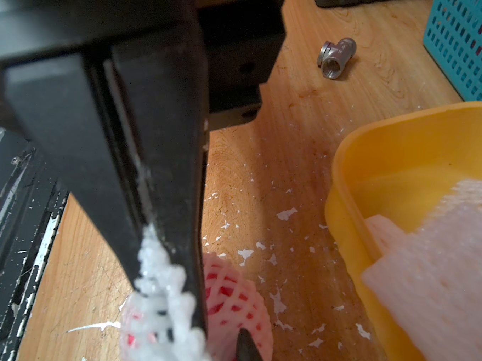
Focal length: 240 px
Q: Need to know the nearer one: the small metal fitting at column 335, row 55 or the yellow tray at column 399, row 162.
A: the yellow tray
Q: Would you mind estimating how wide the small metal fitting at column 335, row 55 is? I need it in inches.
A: 1.3 in
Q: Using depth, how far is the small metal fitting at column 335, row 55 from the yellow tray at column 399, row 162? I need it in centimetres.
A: 15.1 cm
